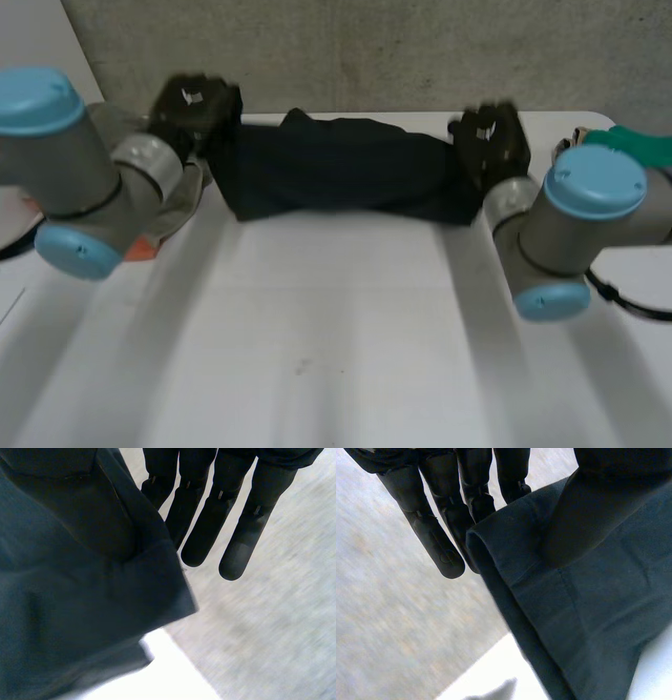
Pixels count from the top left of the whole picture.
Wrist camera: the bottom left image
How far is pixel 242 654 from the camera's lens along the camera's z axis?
524mm

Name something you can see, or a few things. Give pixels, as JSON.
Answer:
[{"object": "cloth", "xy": [67, 623]}]

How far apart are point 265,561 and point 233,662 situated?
0.264 m

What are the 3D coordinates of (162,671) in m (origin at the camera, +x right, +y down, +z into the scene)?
(-0.011, 0.200, 0.434)

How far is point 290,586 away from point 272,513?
0.183 m

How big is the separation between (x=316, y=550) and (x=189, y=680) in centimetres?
43.5

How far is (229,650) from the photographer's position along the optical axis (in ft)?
1.738

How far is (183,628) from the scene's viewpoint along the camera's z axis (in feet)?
1.799

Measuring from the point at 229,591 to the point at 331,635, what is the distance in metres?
0.249

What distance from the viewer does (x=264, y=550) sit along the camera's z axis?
51.7 centimetres

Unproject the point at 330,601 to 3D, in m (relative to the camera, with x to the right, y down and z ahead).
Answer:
(0.377, 0.064, 0.488)

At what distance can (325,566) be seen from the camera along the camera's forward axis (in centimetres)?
49.1

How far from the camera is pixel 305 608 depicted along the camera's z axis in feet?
1.634

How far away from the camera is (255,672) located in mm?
518

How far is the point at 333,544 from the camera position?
1.601ft
